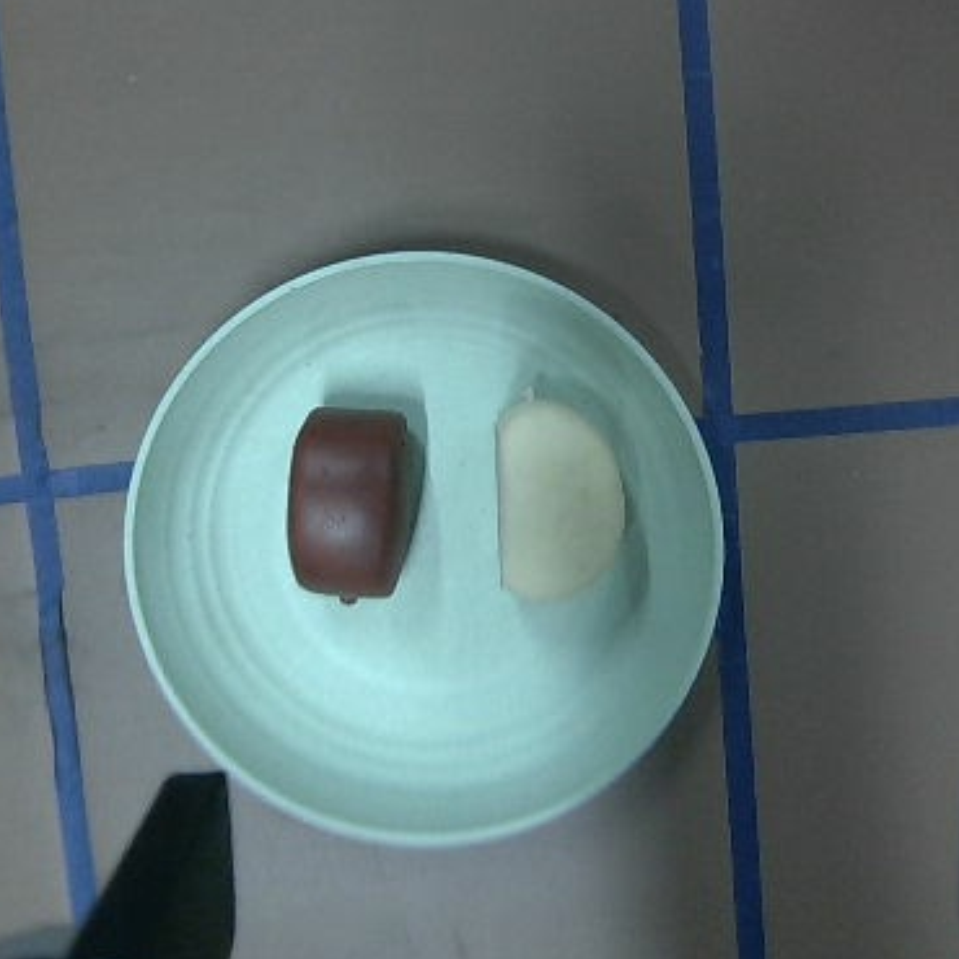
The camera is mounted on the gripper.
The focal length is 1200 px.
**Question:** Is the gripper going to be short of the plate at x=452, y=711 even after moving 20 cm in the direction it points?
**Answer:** yep

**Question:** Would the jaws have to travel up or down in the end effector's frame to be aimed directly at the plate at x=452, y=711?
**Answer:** down

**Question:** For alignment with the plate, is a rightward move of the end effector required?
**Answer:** nope

